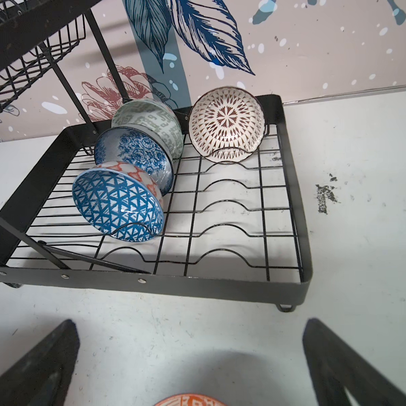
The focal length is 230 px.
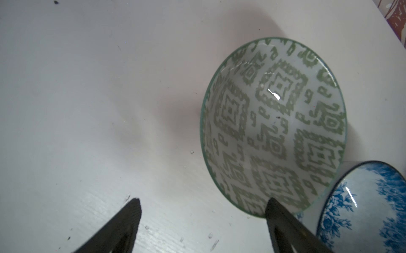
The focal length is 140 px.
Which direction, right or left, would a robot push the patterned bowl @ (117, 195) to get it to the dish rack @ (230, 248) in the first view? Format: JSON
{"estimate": "right"}
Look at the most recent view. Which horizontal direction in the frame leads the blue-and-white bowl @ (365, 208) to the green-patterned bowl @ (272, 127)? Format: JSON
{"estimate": "left"}
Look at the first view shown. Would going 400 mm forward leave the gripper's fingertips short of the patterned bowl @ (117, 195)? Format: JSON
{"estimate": false}
